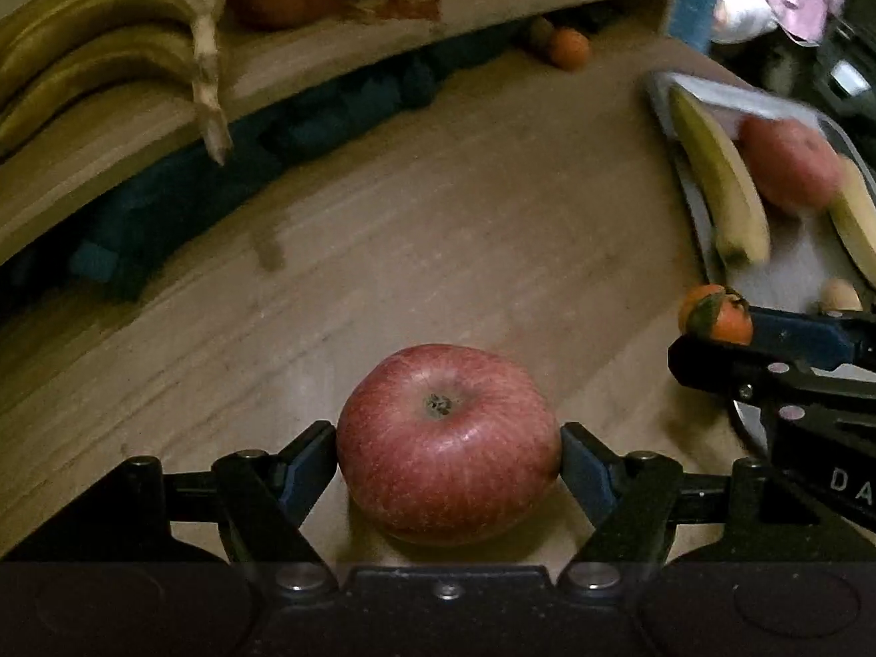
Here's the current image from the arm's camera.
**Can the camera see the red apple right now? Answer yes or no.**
yes

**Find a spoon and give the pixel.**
no spoon in view

